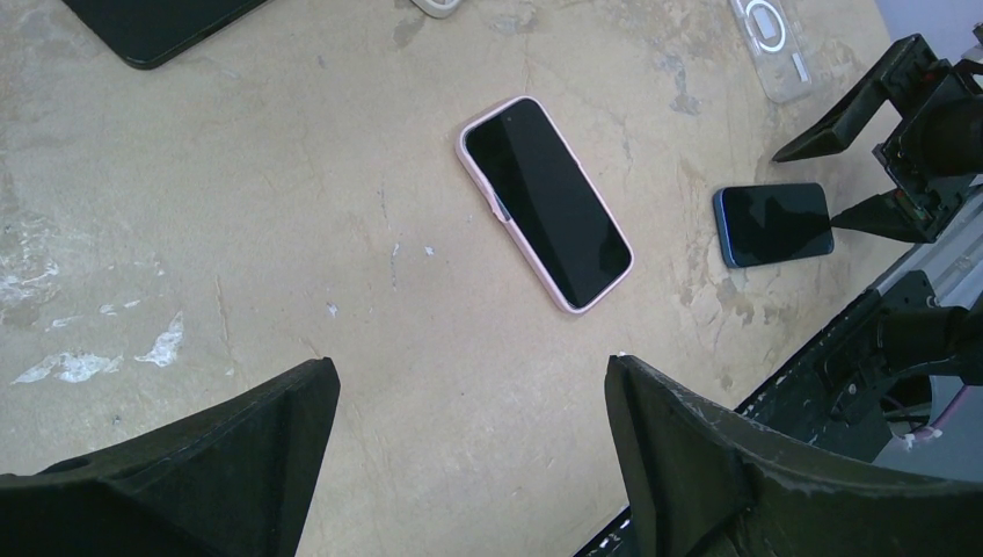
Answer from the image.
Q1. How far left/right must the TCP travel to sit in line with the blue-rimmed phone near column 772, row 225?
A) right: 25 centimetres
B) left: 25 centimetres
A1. A) right: 25 centimetres

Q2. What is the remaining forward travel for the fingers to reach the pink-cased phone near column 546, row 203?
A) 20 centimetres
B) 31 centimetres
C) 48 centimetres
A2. A) 20 centimetres

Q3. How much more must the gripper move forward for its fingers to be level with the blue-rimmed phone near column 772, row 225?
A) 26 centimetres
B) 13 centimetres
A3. A) 26 centimetres

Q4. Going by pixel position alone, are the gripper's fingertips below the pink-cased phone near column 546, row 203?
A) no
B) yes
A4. B) yes

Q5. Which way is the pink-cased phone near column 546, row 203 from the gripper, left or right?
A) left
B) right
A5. B) right

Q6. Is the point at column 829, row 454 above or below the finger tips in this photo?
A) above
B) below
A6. B) below

